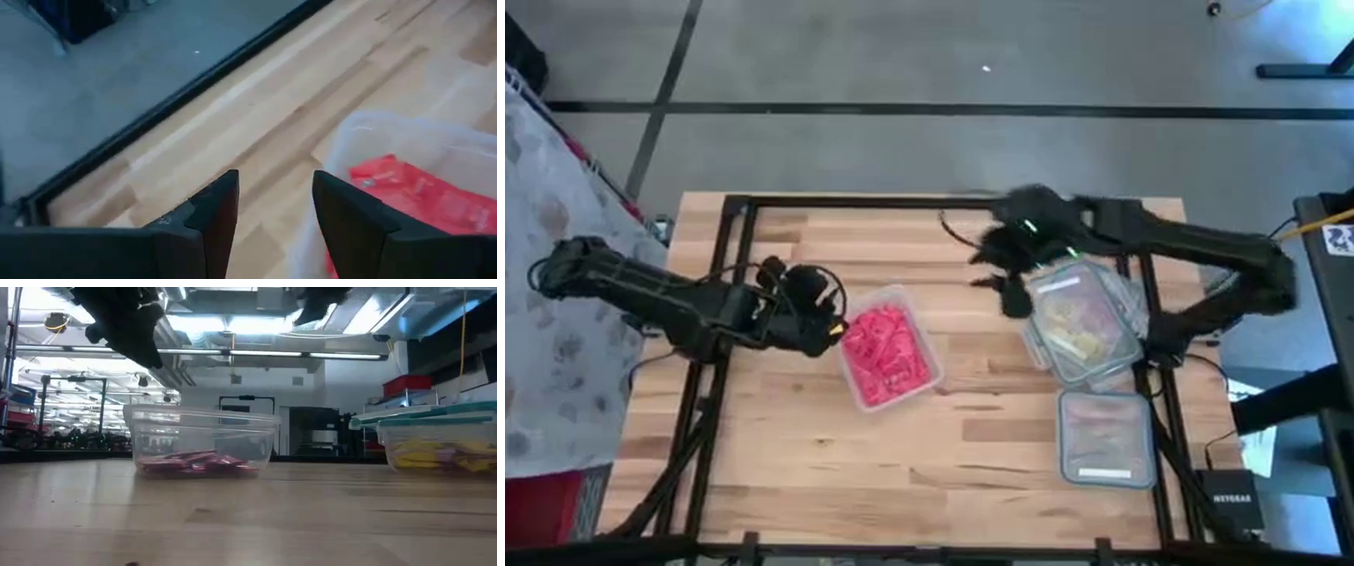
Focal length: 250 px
Question: How far into the scene is the spot at pixel (417, 69), counting from the camera in cm?
Answer: The image puts the spot at pixel (417, 69) at a depth of 34.8 cm.

Question: How much distance separates the camera from the tub located at (388, 127) in cm?
Answer: The distance between the lens and the tub located at (388, 127) is 31.1 cm.

Question: Please determine how far apart the tub located at (388, 127) and the spot at pixel (417, 69) are. In cm, please.
Answer: The Euclidean distance from the tub located at (388, 127) to the spot at pixel (417, 69) measures 11.0 cm.

Question: Is the spot at pixel (14, 92) more remote from the camera than the spot at pixel (106, 117)?
Answer: yes

Question: Let me know the depth of the spot at pixel (104, 32). In cm, please.
Answer: The distance between the lens and the spot at pixel (104, 32) is 256.5 cm.

Question: Say the depth of the spot at pixel (91, 42). In cm, please.
Answer: The spot at pixel (91, 42) is at a depth of 251.6 cm.

